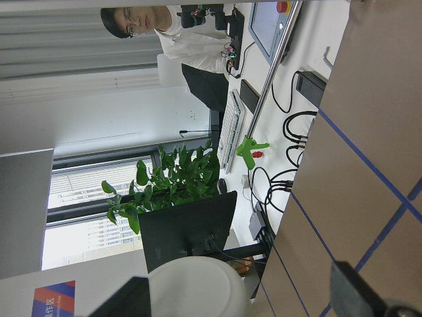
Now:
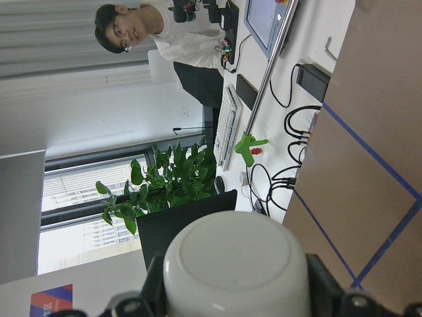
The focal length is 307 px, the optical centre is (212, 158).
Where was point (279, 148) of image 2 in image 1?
[279, 151]
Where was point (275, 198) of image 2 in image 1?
[274, 200]
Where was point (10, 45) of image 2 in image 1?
[23, 45]
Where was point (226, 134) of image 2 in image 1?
[229, 137]
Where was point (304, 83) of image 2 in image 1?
[303, 90]
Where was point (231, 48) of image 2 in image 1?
[236, 54]
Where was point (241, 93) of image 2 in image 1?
[244, 98]
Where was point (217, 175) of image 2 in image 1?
[220, 177]
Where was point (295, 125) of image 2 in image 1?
[293, 130]
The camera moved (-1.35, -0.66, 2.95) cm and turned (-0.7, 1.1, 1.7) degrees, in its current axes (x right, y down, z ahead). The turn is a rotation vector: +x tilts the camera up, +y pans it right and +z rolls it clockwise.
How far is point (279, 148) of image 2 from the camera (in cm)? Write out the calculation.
Same point in image 1: (279, 151)
Lens distortion: small
With the camera's turn undone = (279, 151) rotated by (0.7, -1.1, -1.7) degrees = (273, 145)
Disparity in x = 273 - 279 = -6 px, too small to triangulate
Estimated depth ≈ 93.3 cm
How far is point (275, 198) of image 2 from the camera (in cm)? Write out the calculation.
Same point in image 1: (274, 200)
Lens distortion: small
With the camera's turn undone = (274, 200) rotated by (0.7, -1.1, -1.7) degrees = (269, 194)
Disparity in x = 269 - 275 = -6 px, too small to triangulate
Estimated depth ≈ 96.3 cm
